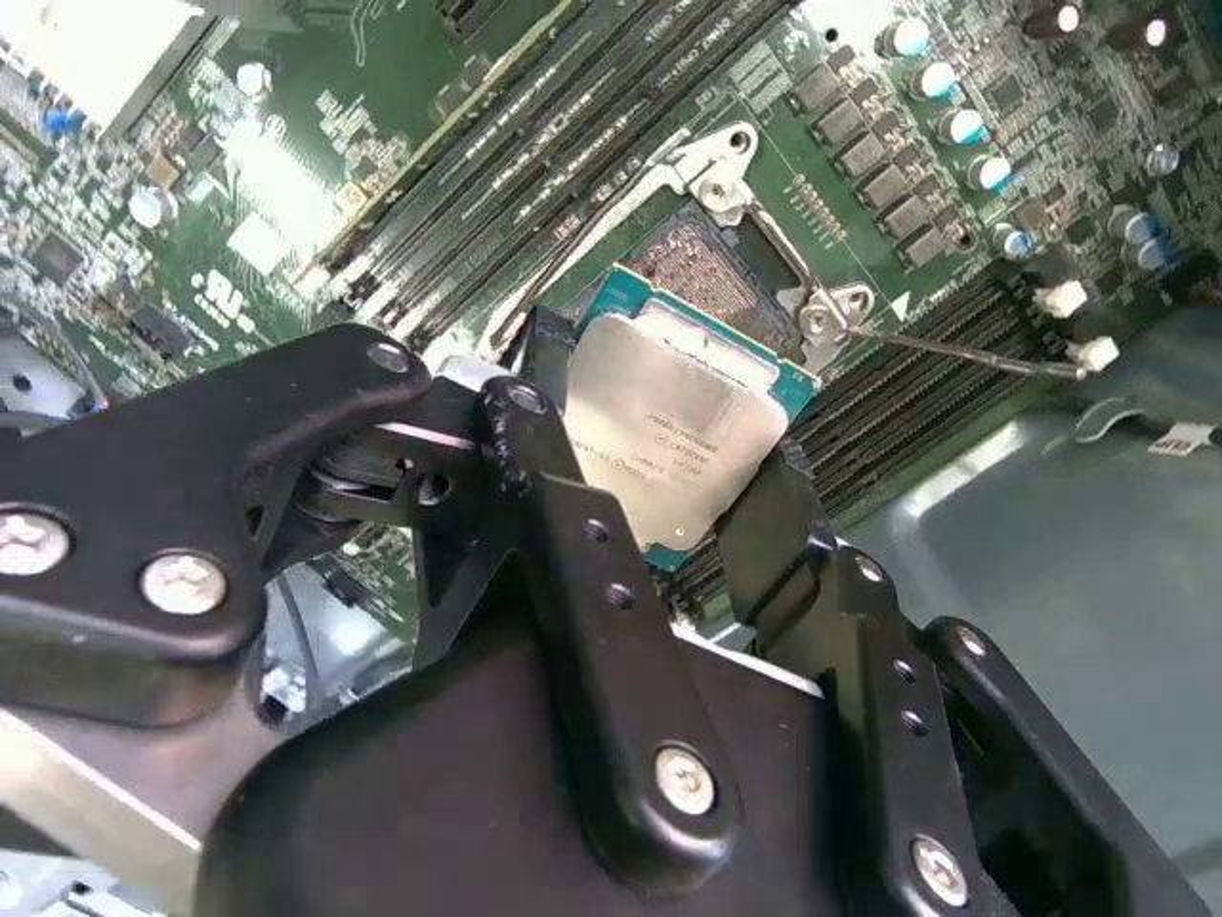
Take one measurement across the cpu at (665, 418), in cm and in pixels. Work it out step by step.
Physical size ≈ 4.4 cm
Opposite edges: (574, 348), (748, 481)
Apparent size = √((748 - 574)² + (481 - 348)²) = 219 px
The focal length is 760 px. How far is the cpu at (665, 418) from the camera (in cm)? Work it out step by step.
Distance = focal length · physical size / apparent size = 760 · 4.4 / 219 = 15.3 cm
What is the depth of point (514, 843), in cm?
5.9
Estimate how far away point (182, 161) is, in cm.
20.0
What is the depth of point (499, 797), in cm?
6.2
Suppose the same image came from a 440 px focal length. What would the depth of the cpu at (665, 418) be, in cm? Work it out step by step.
Distance = focal length · physical size / apparent size = 440 · 4.4 / 219 = 8.8 cm
